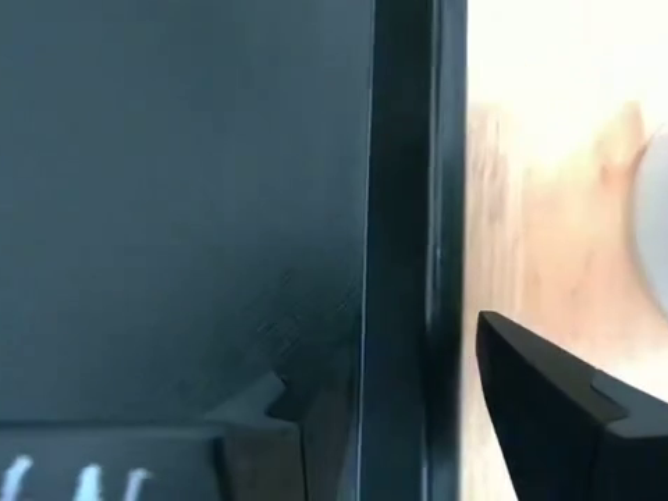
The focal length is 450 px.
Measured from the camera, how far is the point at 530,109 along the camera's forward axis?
0.14 m

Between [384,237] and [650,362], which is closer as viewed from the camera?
[384,237]

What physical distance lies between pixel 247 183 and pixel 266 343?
43 mm

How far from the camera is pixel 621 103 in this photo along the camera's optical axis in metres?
0.14

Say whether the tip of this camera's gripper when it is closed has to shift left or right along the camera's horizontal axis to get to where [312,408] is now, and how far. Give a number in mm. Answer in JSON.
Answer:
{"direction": "left", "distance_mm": 22}

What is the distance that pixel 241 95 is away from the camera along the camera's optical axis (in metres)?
0.12

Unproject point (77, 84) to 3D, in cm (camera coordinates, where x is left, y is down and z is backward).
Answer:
(6.6, -4.3, -12.1)

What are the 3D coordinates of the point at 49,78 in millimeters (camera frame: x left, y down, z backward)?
(72, -44, -120)

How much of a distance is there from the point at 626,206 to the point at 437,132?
7.5cm

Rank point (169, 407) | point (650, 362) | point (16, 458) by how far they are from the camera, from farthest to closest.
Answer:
point (650, 362)
point (169, 407)
point (16, 458)

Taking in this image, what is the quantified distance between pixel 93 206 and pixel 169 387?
0.05m

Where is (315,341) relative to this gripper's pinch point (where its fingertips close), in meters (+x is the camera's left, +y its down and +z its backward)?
(0.024, 0.005, -0.012)

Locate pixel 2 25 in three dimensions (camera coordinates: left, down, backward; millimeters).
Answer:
(84, -57, -121)

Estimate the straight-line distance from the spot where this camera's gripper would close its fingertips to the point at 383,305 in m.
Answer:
0.01

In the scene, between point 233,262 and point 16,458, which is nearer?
point 16,458

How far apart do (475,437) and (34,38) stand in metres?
0.16

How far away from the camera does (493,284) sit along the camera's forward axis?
0.13 m

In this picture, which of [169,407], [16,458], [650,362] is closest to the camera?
[16,458]

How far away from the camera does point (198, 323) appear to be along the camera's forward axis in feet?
0.39

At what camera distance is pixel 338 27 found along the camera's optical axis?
12.9cm

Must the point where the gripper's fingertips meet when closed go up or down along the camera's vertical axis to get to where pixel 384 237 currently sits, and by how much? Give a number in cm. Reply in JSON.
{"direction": "up", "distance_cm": 2.3}

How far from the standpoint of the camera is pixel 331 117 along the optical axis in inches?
4.96

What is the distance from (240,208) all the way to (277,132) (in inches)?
0.91

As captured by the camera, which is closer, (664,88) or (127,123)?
(127,123)

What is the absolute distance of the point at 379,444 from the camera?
0.11m

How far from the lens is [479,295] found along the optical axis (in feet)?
0.43

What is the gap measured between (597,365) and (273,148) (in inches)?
4.65
